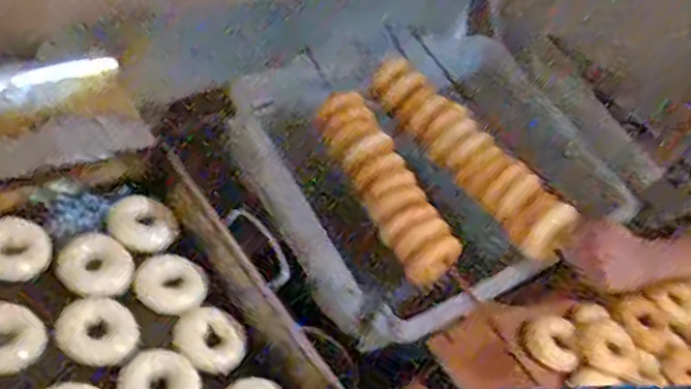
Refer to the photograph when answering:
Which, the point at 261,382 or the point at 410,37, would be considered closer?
the point at 261,382

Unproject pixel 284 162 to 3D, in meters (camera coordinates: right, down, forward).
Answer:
(-0.094, -0.049, 1.114)

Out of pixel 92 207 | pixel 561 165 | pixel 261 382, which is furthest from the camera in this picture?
pixel 561 165

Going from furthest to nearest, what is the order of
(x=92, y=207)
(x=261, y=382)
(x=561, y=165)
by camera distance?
(x=561, y=165), (x=92, y=207), (x=261, y=382)

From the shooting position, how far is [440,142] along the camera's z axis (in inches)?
46.61

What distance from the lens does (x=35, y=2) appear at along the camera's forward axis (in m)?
0.949

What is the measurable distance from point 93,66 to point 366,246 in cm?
49.2

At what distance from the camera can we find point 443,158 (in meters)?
1.204

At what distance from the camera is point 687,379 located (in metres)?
1.087

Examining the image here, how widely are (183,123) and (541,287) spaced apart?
2.059 ft

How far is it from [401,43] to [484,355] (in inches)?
18.77

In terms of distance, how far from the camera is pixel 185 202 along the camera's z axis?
1022mm

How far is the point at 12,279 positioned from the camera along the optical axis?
2.915 feet

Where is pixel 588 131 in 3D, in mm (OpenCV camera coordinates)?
(342, -88, 1019)

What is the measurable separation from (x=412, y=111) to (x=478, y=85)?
0.114m

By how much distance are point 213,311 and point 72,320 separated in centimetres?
17.4

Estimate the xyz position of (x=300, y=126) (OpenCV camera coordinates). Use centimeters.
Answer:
(-7.1, -10.7, 112.7)

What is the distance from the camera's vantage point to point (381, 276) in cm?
114.5

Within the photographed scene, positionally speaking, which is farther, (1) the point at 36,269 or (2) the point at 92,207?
(2) the point at 92,207

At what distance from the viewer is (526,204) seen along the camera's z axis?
118.2cm

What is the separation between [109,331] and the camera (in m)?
0.876

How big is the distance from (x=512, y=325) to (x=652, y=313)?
28.2 cm

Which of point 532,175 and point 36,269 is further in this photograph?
point 532,175
